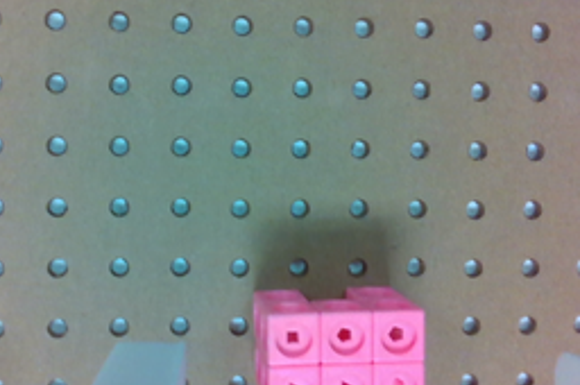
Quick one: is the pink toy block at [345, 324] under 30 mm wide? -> yes
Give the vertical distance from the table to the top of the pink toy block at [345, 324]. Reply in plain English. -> The top of the pink toy block at [345, 324] is 40 mm above the table.
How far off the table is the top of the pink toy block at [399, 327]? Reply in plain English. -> The top of the pink toy block at [399, 327] is 39 mm above the table.
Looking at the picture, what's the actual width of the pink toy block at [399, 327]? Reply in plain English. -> The pink toy block at [399, 327] measures 19 mm across.
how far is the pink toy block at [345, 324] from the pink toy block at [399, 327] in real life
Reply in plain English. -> The pink toy block at [399, 327] and the pink toy block at [345, 324] are 21 mm apart.
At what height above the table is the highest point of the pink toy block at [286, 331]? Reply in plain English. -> The top of the pink toy block at [286, 331] is 40 mm above the table.
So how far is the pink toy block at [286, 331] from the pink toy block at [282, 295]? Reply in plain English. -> The distance separating the pink toy block at [286, 331] and the pink toy block at [282, 295] is roughly 30 mm.
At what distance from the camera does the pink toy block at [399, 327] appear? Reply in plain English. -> The range from the camera to the pink toy block at [399, 327] is 262 mm.
